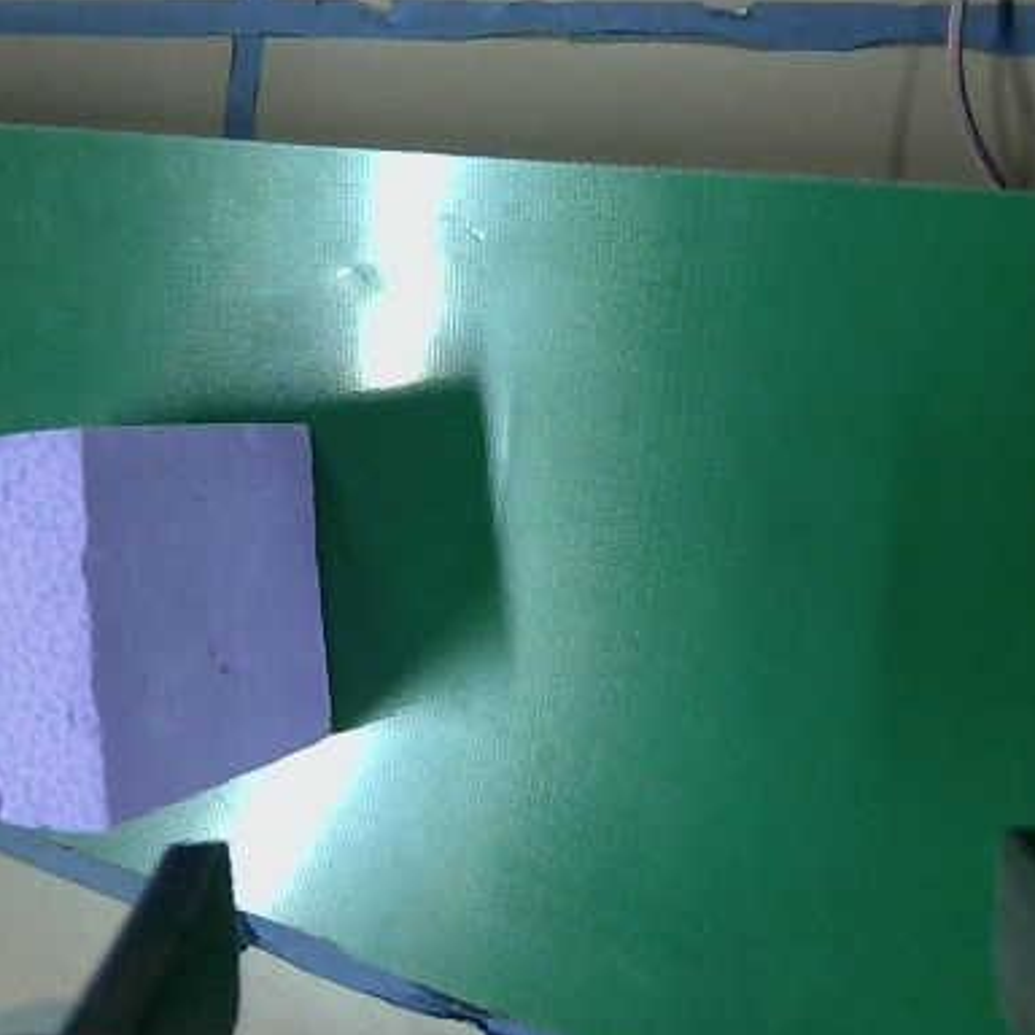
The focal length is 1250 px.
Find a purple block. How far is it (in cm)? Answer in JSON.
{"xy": [76, 621], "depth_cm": 18.0}
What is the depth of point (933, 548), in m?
0.19
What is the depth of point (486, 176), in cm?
21.4
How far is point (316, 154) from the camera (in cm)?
22.8
